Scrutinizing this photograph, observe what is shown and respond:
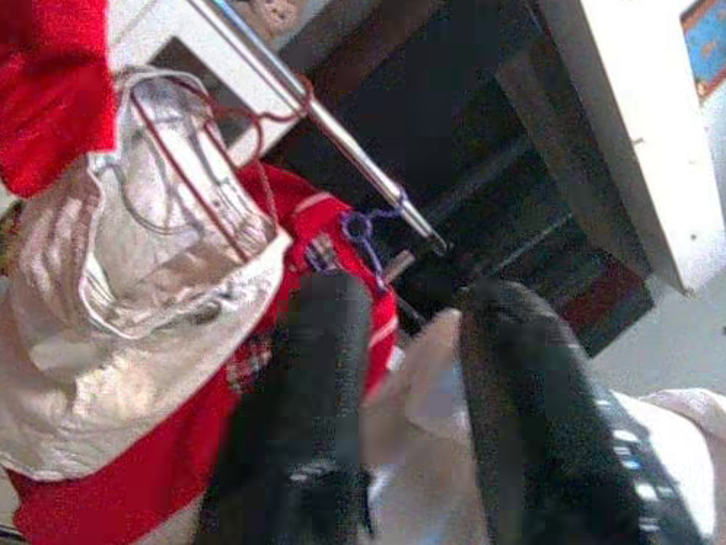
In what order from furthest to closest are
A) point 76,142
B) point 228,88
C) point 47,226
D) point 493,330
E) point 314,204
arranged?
point 228,88
point 314,204
point 47,226
point 76,142
point 493,330

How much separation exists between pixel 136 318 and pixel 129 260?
96mm

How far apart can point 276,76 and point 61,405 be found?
46.9 cm

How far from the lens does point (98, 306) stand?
725 mm

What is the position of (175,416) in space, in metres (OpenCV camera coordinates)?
(-0.268, 0.206, 0.849)

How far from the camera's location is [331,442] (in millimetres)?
62

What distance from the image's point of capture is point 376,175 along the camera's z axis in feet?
2.695

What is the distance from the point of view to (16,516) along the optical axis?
877 millimetres

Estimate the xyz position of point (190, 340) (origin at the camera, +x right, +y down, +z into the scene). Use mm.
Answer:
(-211, 83, 723)

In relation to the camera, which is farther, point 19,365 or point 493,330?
point 19,365

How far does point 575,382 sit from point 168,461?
0.901m

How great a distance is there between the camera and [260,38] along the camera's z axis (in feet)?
2.144

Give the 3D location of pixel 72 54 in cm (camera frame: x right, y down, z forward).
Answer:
(-25.7, -19.2, 51.0)

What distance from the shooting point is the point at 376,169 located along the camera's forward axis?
32.05 inches

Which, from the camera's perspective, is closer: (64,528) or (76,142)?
(76,142)

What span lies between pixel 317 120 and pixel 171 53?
475 millimetres

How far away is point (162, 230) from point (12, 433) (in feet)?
1.043

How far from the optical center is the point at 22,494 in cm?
86.8

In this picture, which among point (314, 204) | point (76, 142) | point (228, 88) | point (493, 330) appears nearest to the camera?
point (493, 330)

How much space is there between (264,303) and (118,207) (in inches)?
8.51

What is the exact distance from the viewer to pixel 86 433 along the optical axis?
722 mm

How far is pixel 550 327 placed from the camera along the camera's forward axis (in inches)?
3.12

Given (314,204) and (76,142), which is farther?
(314,204)
